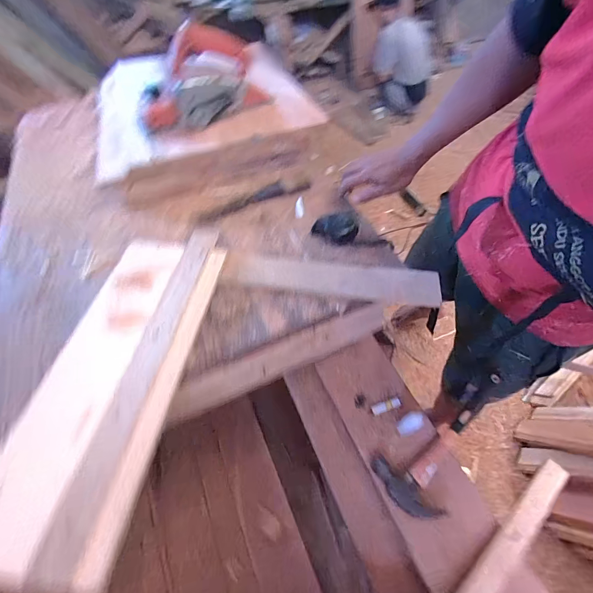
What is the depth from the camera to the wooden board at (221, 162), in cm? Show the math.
Edge pixels: (120, 192), (316, 139)
Actual size across the line of sight ≈ 40.5 cm
Size in pixels = √((316 − 120)² + (192 − 139)²) = 203 px
Focal length ≈ 340 px
Distance from the camera = focal length × actual size / size in pixels = 340 × 40.5 / 203 = 67.8 cm
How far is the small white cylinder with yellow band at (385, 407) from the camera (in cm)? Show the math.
Edge pixels: (369, 411), (401, 401)
Actual size across the line of sight ≈ 5.4 cm
Size in pixels = √((401 − 369)² + (411 − 401)²) = 34 px
Distance from the camera = focal length × actual size / size in pixels = 340 × 5.4 / 34 = 54.0 cm
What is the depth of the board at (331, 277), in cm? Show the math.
Edge pixels: (222, 269), (440, 291)
Actual size across the line of sight ≈ 33.9 cm
Size in pixels = √((440 − 222)² + (291 − 269)²) = 219 px
Distance from the camera = focal length × actual size / size in pixels = 340 × 33.9 / 219 = 52.6 cm
